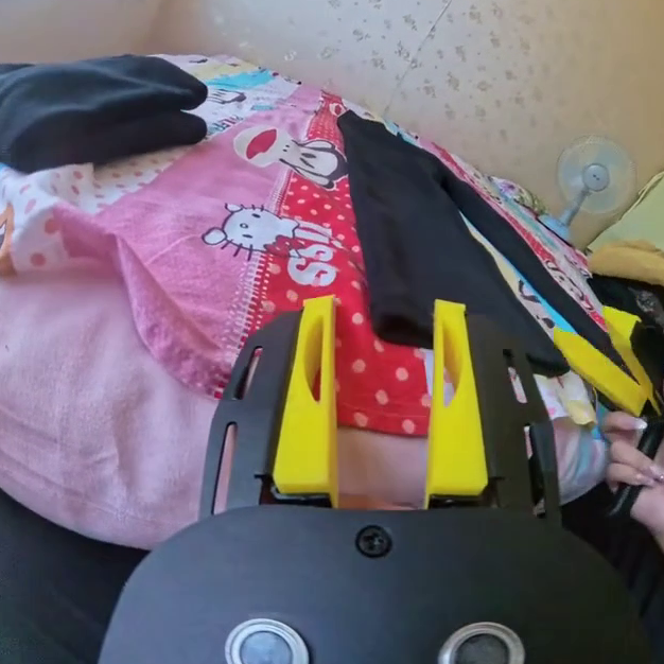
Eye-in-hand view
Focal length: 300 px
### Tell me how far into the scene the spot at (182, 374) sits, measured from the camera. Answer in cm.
Around 14.4 centimeters.

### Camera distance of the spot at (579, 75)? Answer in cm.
Around 105.0 centimeters.

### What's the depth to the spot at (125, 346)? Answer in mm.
Around 139 millimeters.

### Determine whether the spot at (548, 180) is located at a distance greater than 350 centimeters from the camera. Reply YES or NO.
NO.

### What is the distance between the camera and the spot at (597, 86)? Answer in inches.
Around 41.5 inches.

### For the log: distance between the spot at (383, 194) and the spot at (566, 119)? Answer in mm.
Around 2159 millimeters.

